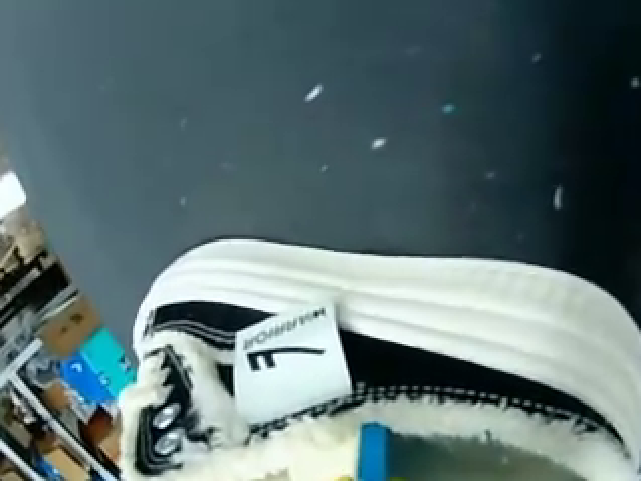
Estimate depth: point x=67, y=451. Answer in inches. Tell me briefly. From the lens, point x=67, y=451 is about 78.9 inches away.
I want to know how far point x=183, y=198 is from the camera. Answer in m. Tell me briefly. The range from the camera to point x=183, y=198 is 0.198 meters.
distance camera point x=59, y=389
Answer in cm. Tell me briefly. The distance from the camera to point x=59, y=389 is 210.6 centimeters.
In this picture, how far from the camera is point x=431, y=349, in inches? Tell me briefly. From the viewpoint of this photo, point x=431, y=349 is 3.9 inches away.
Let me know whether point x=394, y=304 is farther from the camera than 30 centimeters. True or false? false
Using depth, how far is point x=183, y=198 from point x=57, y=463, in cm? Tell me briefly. From point x=183, y=198 to point x=57, y=463 it is 268.5 centimeters.
